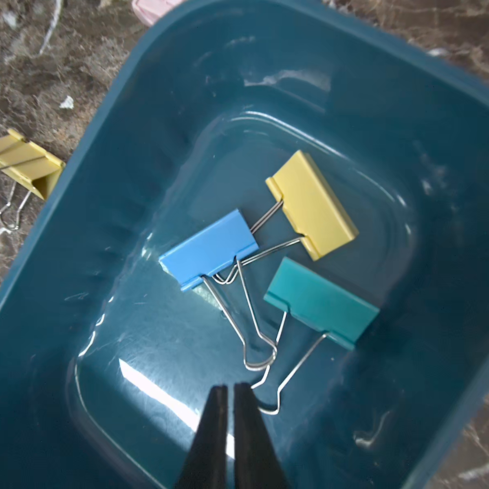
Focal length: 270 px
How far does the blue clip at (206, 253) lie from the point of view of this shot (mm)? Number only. 154
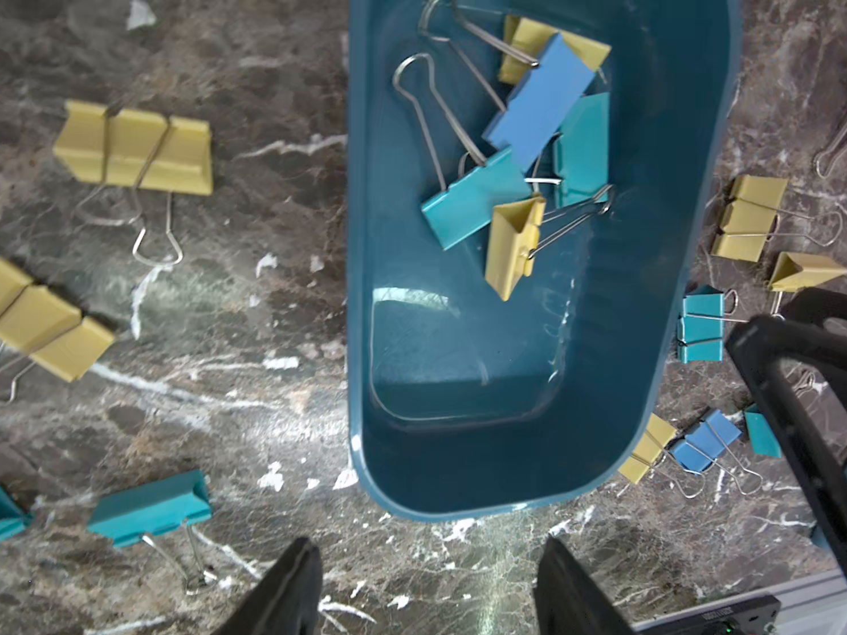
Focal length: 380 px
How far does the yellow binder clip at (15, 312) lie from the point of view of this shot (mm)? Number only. 160
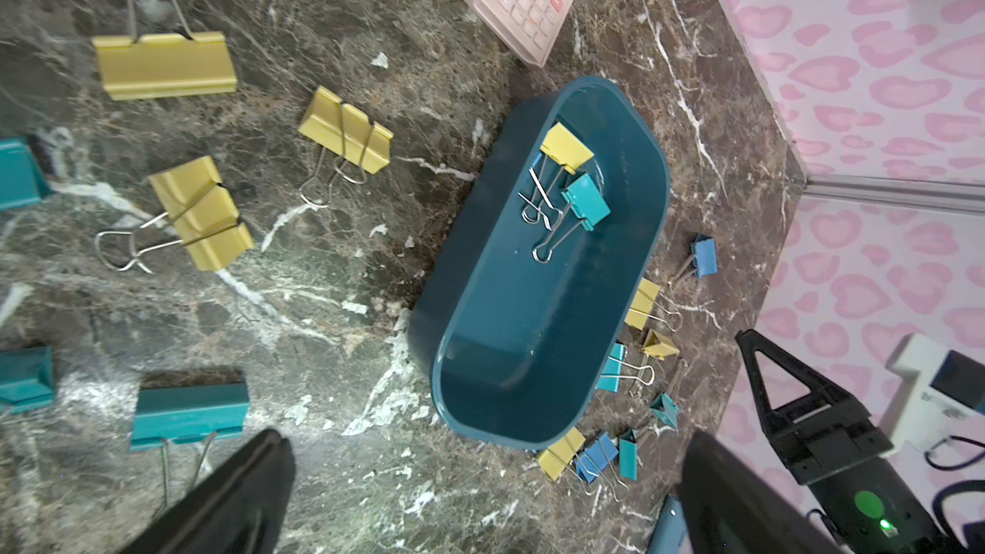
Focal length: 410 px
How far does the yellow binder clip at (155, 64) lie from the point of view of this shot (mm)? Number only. 186
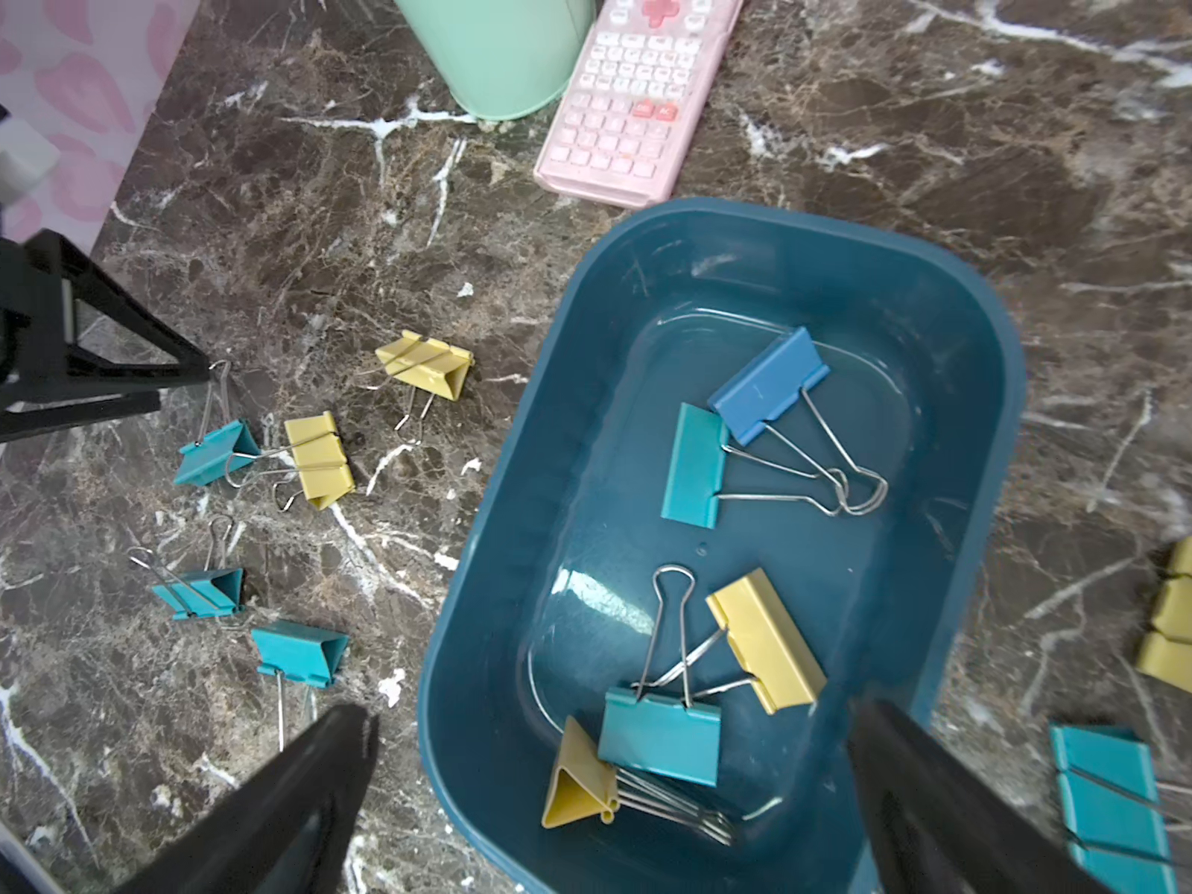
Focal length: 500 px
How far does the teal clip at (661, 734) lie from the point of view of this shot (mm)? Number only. 217
